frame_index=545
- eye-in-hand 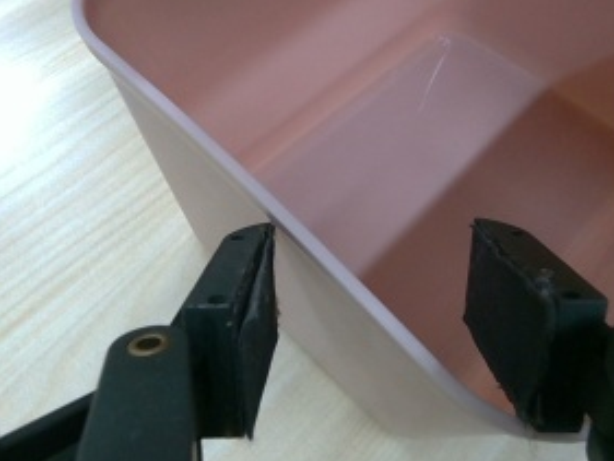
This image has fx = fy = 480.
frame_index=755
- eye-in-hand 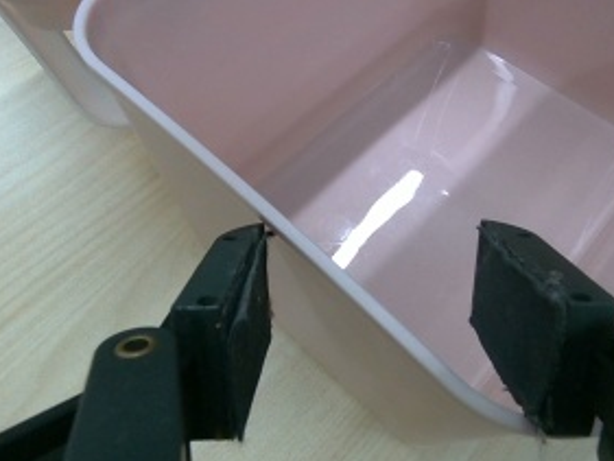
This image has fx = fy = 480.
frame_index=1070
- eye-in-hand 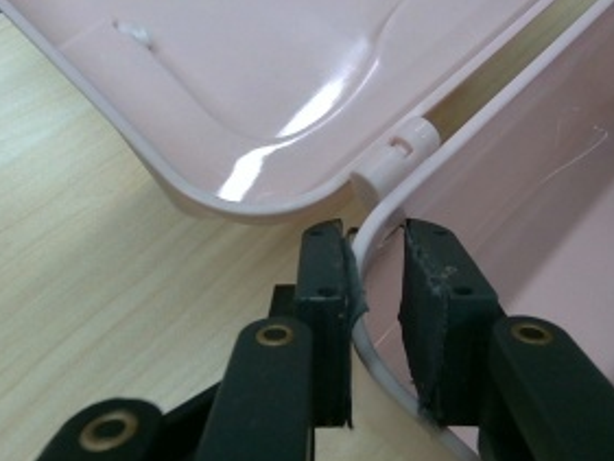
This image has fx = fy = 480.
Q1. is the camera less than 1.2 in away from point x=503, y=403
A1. no

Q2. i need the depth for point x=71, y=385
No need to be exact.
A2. about 8 in

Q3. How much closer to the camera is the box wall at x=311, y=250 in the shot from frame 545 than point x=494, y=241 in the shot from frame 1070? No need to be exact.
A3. 5 in

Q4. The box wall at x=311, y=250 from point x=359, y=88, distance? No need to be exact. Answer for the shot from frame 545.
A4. about 8 in

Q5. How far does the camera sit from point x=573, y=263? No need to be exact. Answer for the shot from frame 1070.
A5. about 9 in

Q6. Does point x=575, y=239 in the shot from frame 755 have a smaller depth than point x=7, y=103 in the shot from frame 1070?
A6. yes

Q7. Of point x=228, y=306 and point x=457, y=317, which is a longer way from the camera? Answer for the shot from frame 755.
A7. point x=457, y=317

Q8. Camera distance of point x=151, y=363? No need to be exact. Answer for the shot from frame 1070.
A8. about 8 in

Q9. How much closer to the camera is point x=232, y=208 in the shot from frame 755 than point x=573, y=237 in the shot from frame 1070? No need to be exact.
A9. 4 in

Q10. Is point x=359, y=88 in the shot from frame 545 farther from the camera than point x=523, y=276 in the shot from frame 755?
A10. yes

